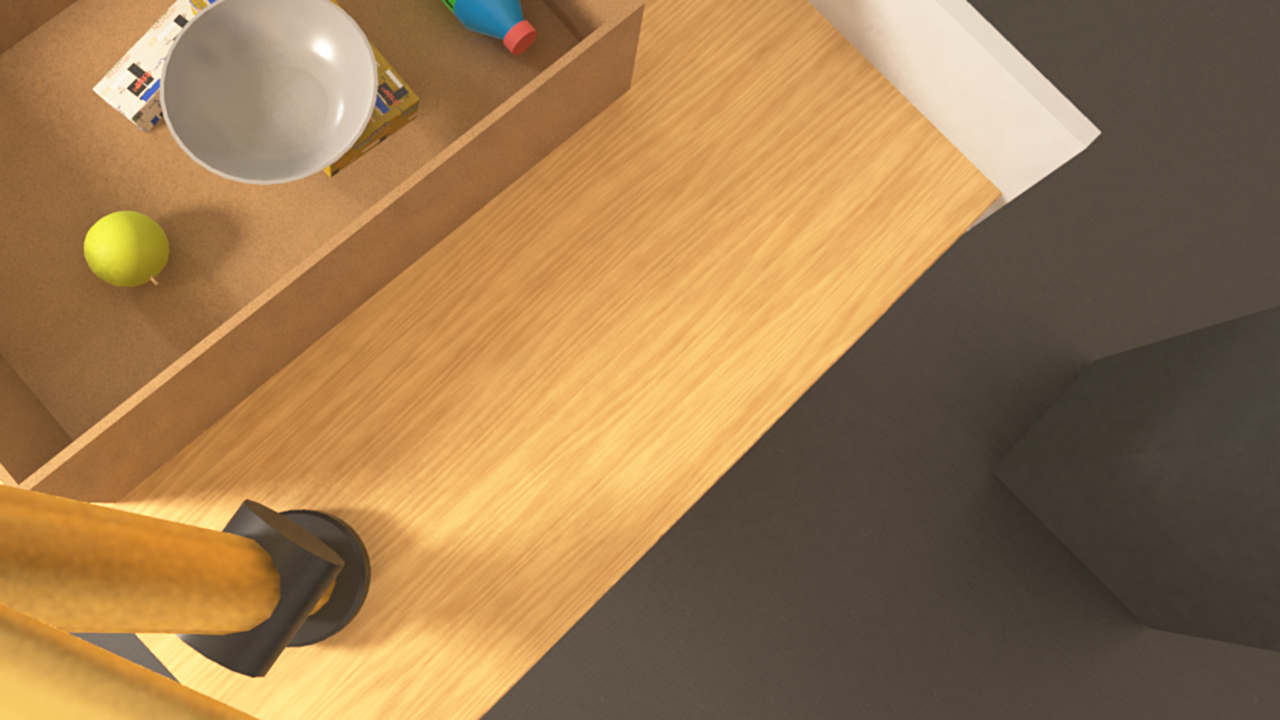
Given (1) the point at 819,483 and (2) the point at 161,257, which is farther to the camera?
(1) the point at 819,483

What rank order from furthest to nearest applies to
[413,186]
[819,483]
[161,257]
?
[819,483] → [161,257] → [413,186]

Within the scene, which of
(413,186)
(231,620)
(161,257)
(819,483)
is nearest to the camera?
(231,620)

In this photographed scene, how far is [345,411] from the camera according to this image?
937mm

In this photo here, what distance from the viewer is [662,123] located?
1.003m

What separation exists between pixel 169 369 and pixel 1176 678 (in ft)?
5.000

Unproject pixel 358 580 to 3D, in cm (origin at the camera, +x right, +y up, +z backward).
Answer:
(-23.8, -18.7, -88.3)

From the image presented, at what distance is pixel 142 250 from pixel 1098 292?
1420 mm

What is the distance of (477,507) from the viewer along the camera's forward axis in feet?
3.064

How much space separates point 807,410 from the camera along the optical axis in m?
1.625

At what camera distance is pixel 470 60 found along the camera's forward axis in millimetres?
994

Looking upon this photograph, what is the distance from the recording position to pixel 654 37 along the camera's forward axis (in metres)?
1.015

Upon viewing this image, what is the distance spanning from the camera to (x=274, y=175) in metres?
0.821

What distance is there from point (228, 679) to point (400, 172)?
47.4 centimetres

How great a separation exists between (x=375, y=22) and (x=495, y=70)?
12.2 cm

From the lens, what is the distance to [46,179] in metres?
0.944

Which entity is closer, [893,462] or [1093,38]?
[893,462]

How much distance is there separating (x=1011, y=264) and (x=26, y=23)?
1.385 meters

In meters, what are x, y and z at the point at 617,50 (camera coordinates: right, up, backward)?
(-0.019, 0.263, -0.885)

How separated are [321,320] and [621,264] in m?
0.275

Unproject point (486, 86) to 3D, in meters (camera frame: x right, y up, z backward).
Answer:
(-0.146, 0.260, -0.991)

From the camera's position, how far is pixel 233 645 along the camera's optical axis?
0.718 m
